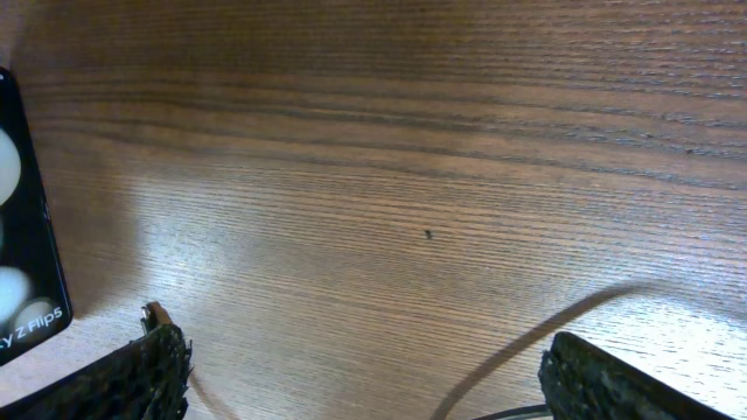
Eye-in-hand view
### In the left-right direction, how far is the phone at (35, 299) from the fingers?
Left by 20.3 cm.

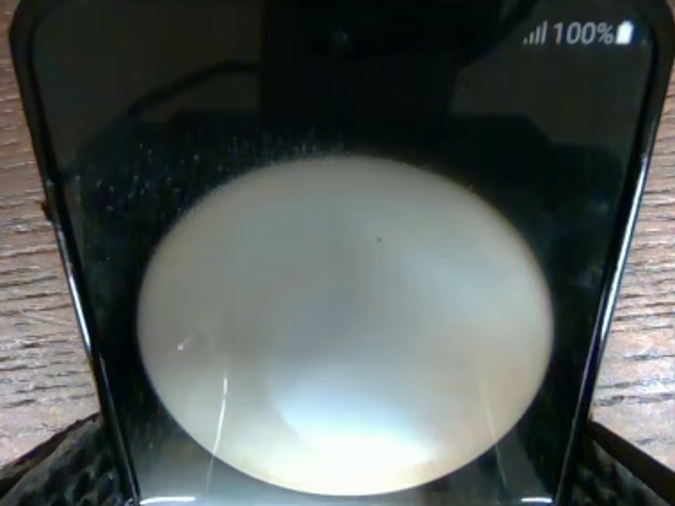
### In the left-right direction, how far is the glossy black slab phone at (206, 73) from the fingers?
Left by 1.6 cm.

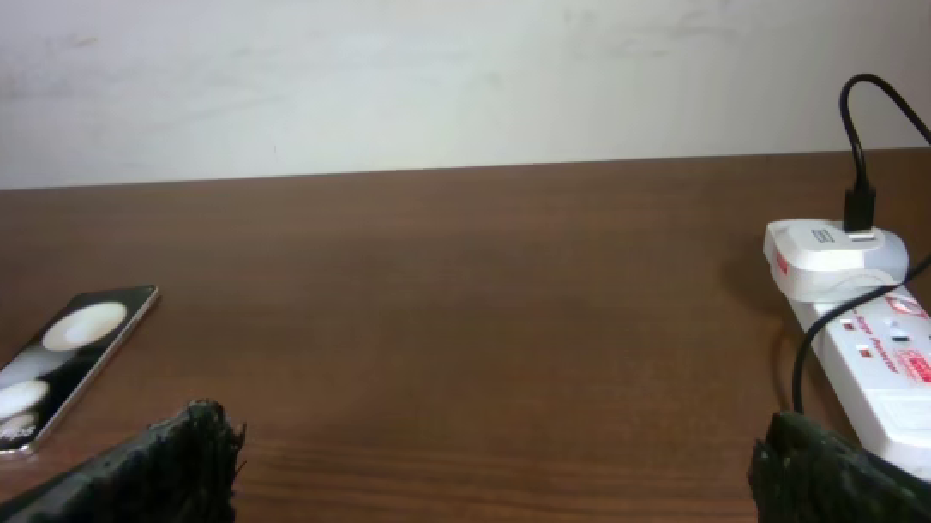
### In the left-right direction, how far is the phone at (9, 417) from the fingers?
Left by 30.6 cm.

